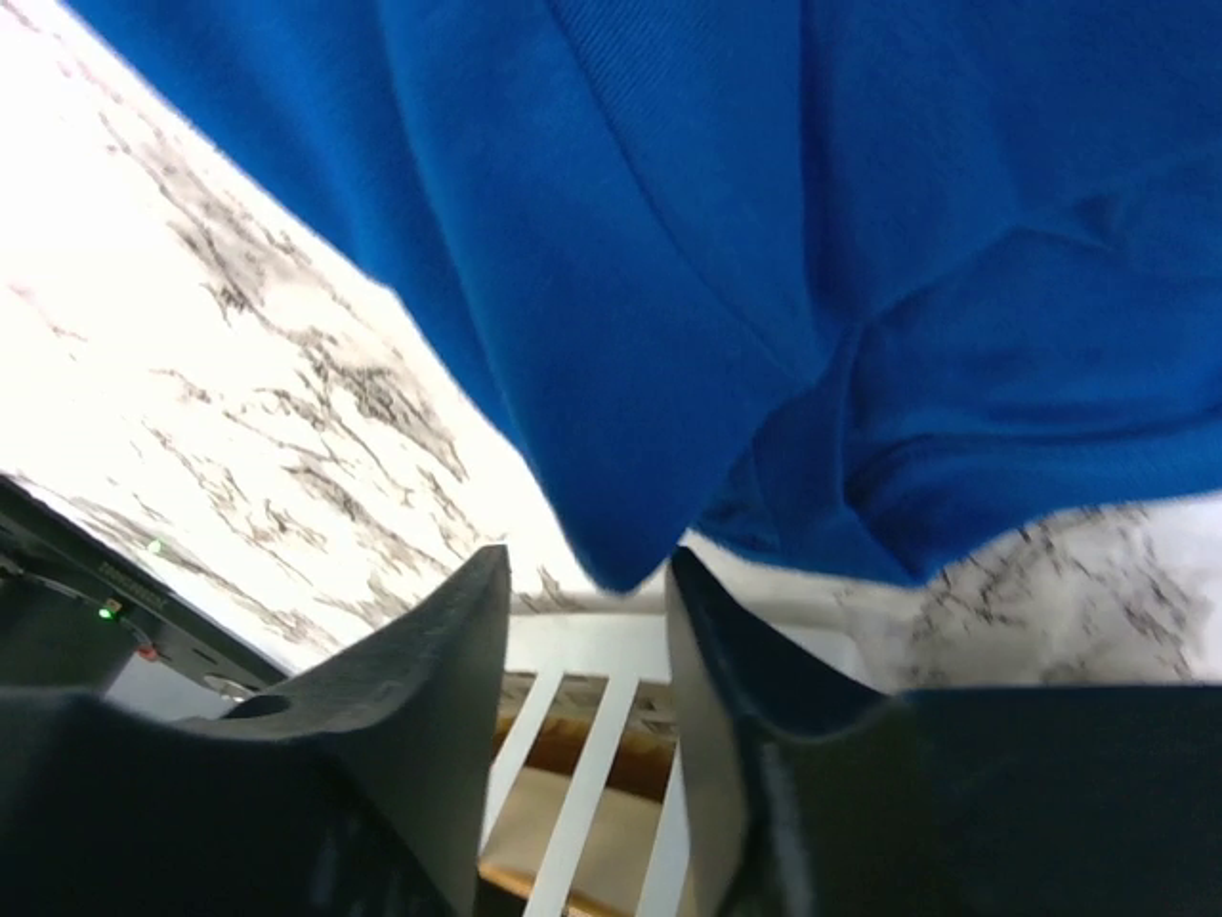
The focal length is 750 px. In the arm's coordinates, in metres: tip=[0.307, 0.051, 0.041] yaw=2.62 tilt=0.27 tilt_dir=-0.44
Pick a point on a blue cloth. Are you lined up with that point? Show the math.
Blue cloth: pixel (837, 285)
Where the gripper would land: (621, 455)
Offset right in the image ≈ 0.034 m
Offset up in the image ≈ 0.063 m
Image right, in the arm's axes = (cos(yaw), sin(yaw)) = (cos(2.62), sin(2.62)) = (-0.867, 0.498)
Image up, in the arm's axes = (-sin(yaw), cos(yaw)) = (-0.498, -0.867)
Move = offset right × image right + offset up × image up = 0.034 × (-0.867, 0.498) + 0.063 × (-0.498, -0.867) = (-0.061, -0.038) m
Goal = tip + move = (0.307, 0.051) + (-0.061, -0.038) = (0.246, 0.013) m
Length of the move = √((-0.061)² + (-0.038)²) = 0.072 m
Lined up (within 0.02 m)? 0.072 ≥ 0.02, so no
